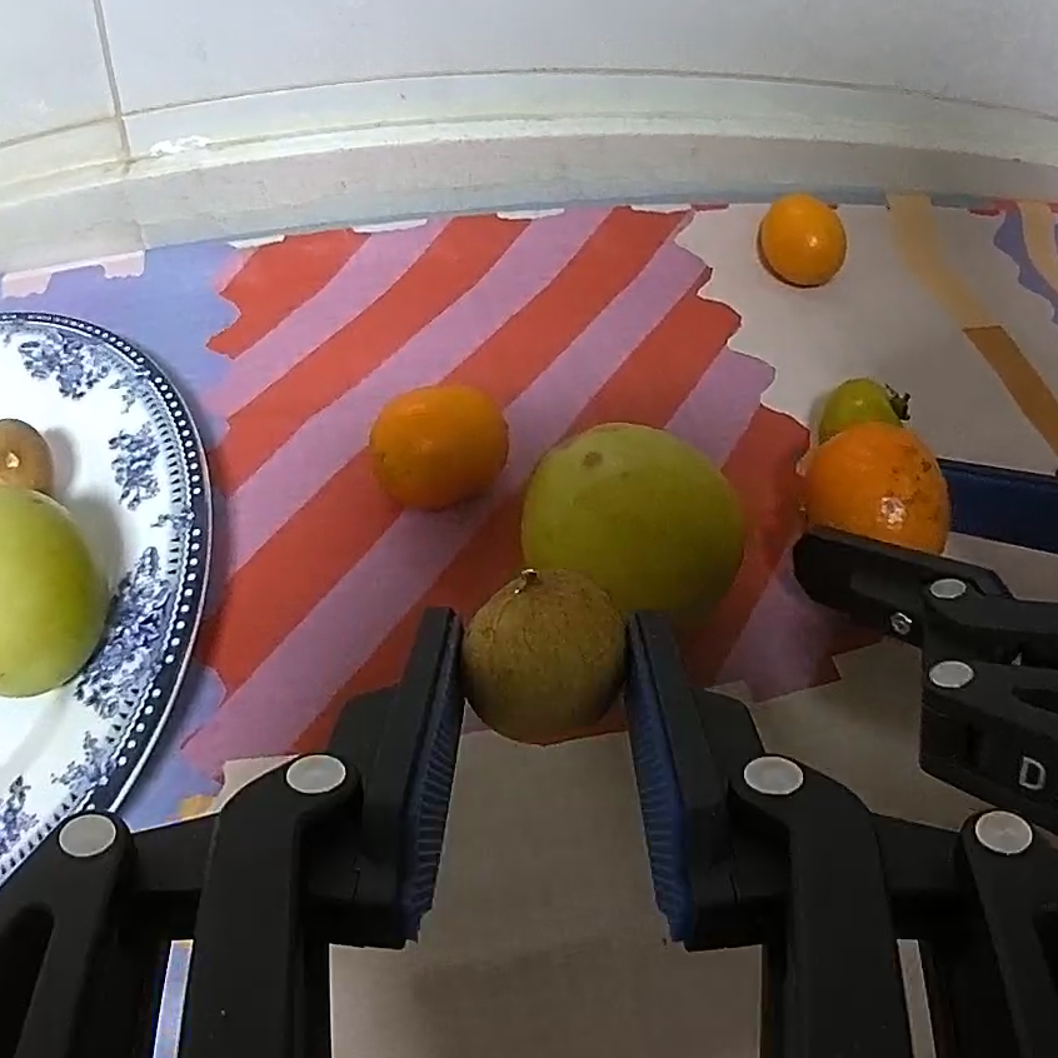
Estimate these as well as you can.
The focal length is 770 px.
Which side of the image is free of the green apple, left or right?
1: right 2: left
1: right
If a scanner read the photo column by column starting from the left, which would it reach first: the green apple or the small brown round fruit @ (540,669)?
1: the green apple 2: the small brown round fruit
1: the green apple
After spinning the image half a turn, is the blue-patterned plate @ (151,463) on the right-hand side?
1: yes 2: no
1: yes
